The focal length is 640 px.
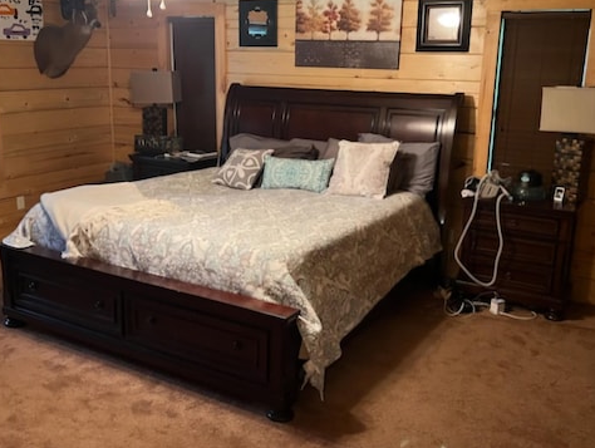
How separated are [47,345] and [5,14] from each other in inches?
113

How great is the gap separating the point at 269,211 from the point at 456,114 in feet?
5.06

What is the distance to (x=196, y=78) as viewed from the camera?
549 cm

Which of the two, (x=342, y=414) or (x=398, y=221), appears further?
(x=398, y=221)

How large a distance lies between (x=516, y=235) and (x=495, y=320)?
0.54 metres

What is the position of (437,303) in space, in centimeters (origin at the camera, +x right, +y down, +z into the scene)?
(91, 52, 417)

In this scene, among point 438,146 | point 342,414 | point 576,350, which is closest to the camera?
point 342,414

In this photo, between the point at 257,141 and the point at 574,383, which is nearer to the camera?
the point at 574,383

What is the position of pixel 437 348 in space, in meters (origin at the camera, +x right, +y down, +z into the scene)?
(0.77, 0.68, 3.51)

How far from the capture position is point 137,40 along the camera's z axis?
564cm

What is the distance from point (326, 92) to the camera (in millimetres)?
4688

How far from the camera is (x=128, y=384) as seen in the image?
120 inches

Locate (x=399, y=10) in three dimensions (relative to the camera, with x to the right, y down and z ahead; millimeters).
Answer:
(714, -1490, 4421)

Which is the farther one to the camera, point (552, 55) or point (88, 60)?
point (88, 60)

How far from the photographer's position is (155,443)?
2.59 m

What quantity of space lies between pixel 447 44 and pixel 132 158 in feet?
8.88

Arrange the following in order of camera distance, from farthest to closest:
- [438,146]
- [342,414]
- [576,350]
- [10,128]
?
[10,128] → [438,146] → [576,350] → [342,414]

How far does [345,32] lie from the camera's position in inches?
183

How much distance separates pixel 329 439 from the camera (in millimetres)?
2651

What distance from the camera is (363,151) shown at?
411 centimetres

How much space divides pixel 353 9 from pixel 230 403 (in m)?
2.98

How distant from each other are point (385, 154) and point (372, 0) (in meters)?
1.24

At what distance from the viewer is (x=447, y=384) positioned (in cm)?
312
